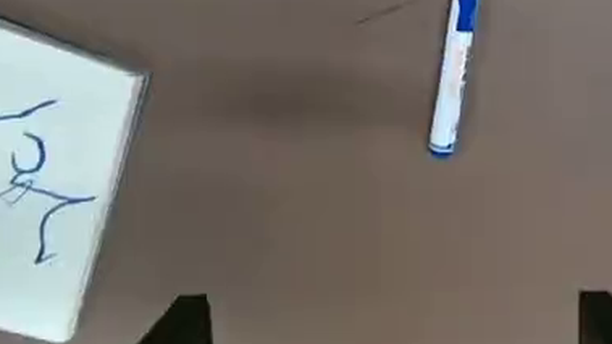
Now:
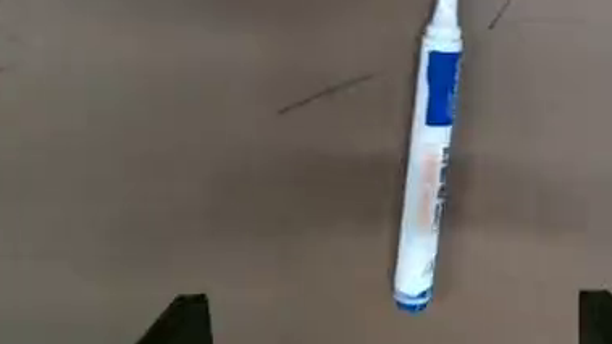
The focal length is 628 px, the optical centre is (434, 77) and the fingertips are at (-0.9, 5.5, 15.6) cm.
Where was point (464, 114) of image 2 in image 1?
[481, 27]
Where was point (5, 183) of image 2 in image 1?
[171, 71]
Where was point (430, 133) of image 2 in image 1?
[459, 35]
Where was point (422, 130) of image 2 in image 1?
[454, 34]
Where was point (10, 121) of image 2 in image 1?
[174, 25]
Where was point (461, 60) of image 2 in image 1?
out of view
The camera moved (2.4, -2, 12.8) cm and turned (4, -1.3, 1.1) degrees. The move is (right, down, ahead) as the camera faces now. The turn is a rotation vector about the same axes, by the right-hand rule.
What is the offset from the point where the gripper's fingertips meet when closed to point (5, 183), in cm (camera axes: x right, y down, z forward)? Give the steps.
In image 1: (171, 71)
Lens distortion: small
With the camera's turn undone = (171, 71) rotated by (-4, 1.3, -1.1) degrees = (187, 120)
Parallax in x = 187 - 5 = 182 px
Pixels from centre = 187 - 434 = -247 px
Depth = (focal length · move right - pixels from centre · move ahead) / parallax = (628 · 2.4 - (-247) · 12.8) / 182 = (1507.2 - (-3161.6)) / 182 = 4668.8 / 182 = 25.7 cm
Right of the camera ≈ -17.8 cm
Down from the camera ≈ 4.4 cm
Offset = (right, down, depth) - fingertips = (-17.8, 4.4, 25.7) - (-0.9, 5.5, 15.6) = (-16.9, -1.1, 10.1) cm
Would closing now pinch that exact spot? no
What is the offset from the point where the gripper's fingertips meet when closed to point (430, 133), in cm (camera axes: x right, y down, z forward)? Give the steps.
In image 1: (459, 35)
Lens distortion: small
With the camera's turn undone = (459, 35) rotated by (-4, 1.3, -1.1) degrees = (473, 78)
Parallax in y = 78 - 133 = -55 px
Pixels from centre = 78 - 77 = 1 px
Depth = (focal length · move down - pixels from centre · move ahead) / parallax = (628 · (-2) - 1 · 12.8) / (-55) = (-1256 - 12.8) / (-55) = -1268.8 / (-55) = 23.1 cm
Right of the camera = (x - centre x) · depth / focal length = (430 - 434) · 23.1 / 628 = -0.1 cm
Down from the camera = (y - centre y) · depth / focal length = (133 - 77) · 23.1 / 628 = 2.1 cm
Offset = (right, down, depth) - fingertips = (-0.1, 2.1, 23.1) - (-0.9, 5.5, 15.6) = (0.8, -3.4, 7.5) cm
Would closing now pinch that exact spot? no
